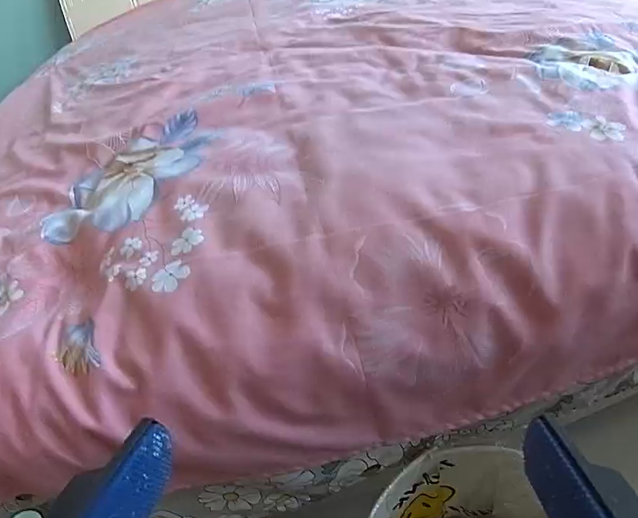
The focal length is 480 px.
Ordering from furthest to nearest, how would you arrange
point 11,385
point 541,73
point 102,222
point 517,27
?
1. point 517,27
2. point 541,73
3. point 102,222
4. point 11,385

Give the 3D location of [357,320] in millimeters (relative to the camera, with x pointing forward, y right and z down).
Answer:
(322, 27, 42)

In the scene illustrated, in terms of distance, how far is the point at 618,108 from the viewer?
40.7 cm

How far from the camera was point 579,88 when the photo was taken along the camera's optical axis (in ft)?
1.47

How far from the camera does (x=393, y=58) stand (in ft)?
2.02

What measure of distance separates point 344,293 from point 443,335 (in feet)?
0.25

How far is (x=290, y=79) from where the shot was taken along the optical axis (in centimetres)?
61.9

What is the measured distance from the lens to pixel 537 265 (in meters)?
0.32

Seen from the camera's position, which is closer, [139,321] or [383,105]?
[139,321]

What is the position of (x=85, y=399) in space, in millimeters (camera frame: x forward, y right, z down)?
(312, -177, 101)

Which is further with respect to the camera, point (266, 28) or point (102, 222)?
point (266, 28)

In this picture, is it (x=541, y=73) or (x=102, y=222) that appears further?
(x=541, y=73)

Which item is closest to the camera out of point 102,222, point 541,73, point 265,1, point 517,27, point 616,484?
point 616,484

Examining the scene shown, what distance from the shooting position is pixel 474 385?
1.129 feet

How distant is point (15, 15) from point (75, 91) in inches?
61.40

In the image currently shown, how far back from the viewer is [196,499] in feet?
1.34

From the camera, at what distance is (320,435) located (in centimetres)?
34.3

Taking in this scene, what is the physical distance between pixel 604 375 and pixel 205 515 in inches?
16.58

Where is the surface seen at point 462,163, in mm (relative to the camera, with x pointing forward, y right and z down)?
(379, 120, -82)

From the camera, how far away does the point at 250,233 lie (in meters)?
0.37

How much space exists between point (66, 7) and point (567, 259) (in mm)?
2407

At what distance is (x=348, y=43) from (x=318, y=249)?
0.51m

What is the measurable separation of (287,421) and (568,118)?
15.00 inches
